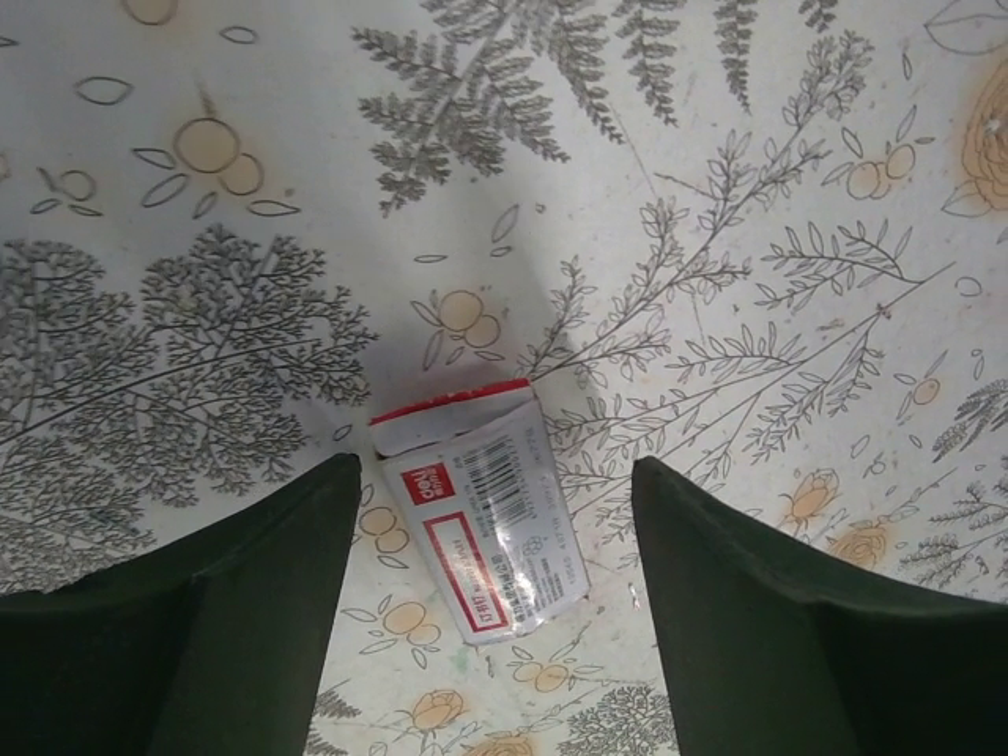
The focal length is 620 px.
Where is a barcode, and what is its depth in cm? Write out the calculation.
Pixel: (492, 465)
Opposite edges: (476, 493), (520, 476)
Span in the image = sqrt((520 - 476)**2 + (493 - 476)**2) = 47 px
Real span ~ 1.1 cm
Distance from the camera = focal length * real span / span in the image = 620 * 1.1 / 47 = 14.5 cm
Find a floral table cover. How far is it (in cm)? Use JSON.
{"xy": [295, 219], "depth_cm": 12.4}
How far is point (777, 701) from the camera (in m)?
0.069
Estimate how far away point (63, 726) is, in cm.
5.4
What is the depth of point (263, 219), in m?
0.122
